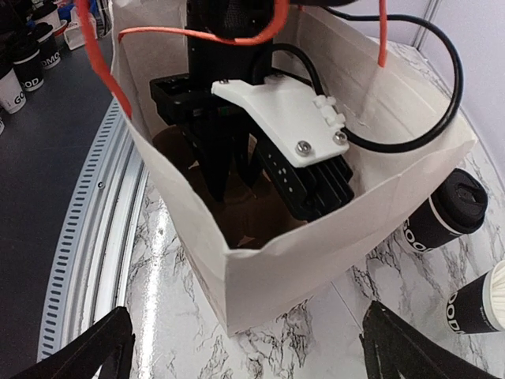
Seen from the camera, the lid @ 460,199 lies at a depth of 24.4 centimeters.
With respect to the gripper tips, the lateral displacement of the lid @ 460,199 is 24.4 centimeters to the right.
